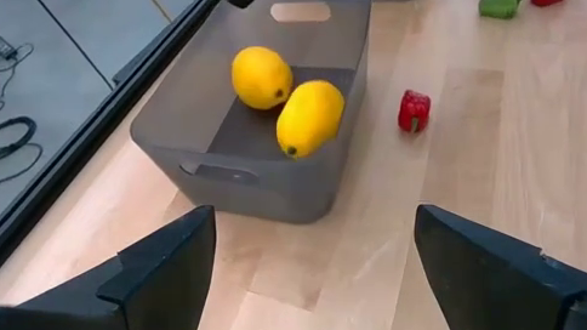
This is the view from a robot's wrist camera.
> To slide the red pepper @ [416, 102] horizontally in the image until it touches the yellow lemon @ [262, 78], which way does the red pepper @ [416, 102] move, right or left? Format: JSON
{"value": "left"}
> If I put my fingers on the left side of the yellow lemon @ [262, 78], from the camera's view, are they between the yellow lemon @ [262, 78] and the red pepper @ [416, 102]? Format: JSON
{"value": "no"}
